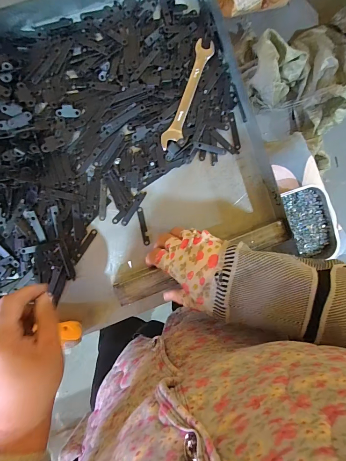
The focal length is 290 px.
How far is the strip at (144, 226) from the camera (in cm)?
38.8
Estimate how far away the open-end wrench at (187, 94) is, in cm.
37.1
